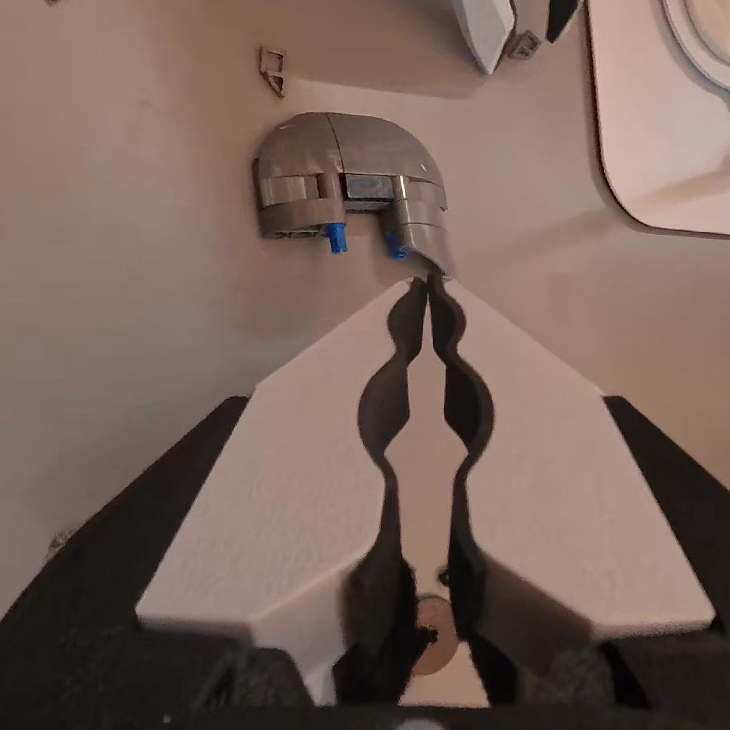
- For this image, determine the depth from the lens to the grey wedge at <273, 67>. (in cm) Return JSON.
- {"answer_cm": 19.4}
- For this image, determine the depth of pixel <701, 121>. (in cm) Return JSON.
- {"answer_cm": 26.7}
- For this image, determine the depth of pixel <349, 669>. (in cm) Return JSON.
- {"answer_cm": 19.1}
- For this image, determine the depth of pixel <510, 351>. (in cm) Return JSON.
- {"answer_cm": 10.3}
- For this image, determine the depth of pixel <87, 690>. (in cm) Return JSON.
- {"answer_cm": 6.2}
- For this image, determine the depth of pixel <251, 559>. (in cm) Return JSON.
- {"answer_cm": 7.3}
